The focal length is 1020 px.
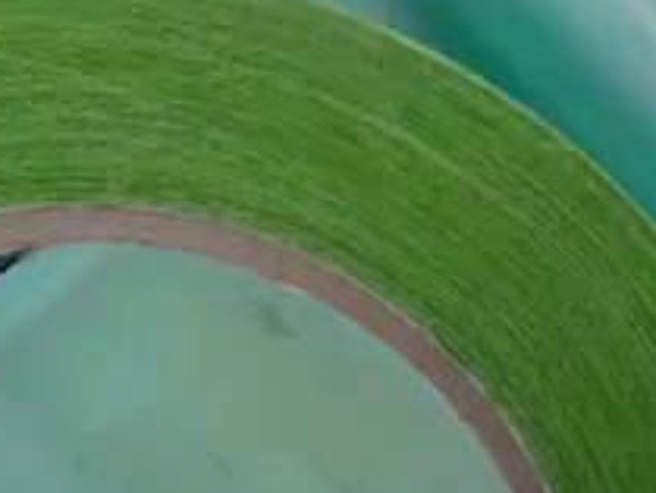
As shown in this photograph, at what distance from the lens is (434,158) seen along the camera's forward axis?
0.279ft

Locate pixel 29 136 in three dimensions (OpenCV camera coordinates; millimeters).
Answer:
(-24, -9, 92)

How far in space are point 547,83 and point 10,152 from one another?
0.376ft

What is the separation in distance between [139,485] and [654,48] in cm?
11.7

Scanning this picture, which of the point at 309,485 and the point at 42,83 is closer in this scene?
the point at 42,83

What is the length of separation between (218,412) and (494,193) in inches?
4.70

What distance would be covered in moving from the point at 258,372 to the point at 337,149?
0.113 meters

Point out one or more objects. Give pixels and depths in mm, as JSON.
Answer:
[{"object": "green tape roll", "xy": [186, 211], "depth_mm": 90}]

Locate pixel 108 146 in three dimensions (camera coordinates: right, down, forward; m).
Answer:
(-0.017, -0.008, 0.091)

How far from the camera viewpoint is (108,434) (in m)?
0.193

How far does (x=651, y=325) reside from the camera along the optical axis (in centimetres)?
8.2

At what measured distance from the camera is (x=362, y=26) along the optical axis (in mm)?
86

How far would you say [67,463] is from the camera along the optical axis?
0.632 ft

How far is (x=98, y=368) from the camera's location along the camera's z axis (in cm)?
19.7

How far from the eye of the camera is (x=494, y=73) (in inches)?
7.81

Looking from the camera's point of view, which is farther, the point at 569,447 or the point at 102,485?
the point at 102,485

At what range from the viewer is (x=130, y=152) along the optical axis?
9.0 centimetres
